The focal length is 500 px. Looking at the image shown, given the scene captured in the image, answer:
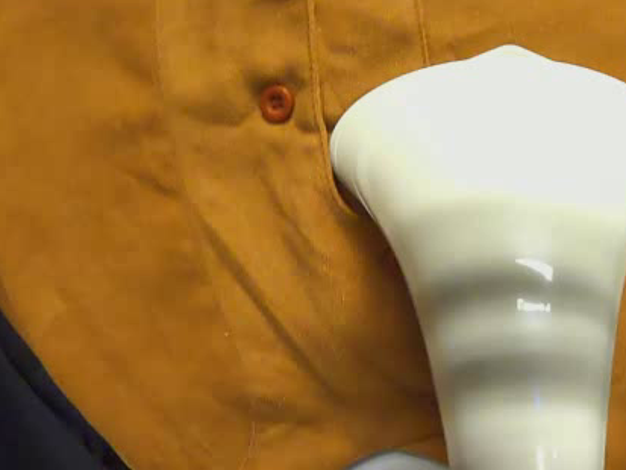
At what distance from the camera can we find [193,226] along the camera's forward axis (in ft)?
0.589

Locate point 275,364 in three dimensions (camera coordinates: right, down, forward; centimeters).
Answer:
(-1.6, 5.5, 19.0)

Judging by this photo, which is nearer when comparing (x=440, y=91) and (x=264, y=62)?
(x=440, y=91)

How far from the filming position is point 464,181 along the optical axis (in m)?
0.111

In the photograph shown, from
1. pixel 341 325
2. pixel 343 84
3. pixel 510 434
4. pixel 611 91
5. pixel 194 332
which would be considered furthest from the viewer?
pixel 194 332

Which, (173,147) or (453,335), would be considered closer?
(453,335)

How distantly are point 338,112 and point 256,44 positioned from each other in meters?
0.040

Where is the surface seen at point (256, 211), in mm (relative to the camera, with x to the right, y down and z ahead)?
(-19, -10, 168)

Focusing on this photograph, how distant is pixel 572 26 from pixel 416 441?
0.190 metres

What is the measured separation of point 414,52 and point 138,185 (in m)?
0.105

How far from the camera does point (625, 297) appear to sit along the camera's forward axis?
139mm

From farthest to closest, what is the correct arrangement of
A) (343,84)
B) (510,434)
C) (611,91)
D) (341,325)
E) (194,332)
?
1. (194,332)
2. (341,325)
3. (343,84)
4. (611,91)
5. (510,434)

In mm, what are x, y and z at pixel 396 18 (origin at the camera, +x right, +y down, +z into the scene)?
(16, -74, 135)

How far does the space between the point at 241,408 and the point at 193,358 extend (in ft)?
0.110

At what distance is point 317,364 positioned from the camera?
181 mm

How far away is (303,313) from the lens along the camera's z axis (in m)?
0.173

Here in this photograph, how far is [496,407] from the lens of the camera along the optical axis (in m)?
0.092

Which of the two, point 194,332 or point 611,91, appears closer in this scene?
point 611,91

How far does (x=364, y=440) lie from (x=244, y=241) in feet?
0.359

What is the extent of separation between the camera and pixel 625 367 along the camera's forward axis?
14.9 cm

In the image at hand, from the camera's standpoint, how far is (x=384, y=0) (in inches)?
5.29

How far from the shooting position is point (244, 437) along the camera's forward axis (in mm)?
214

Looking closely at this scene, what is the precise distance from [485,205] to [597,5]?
0.267 feet
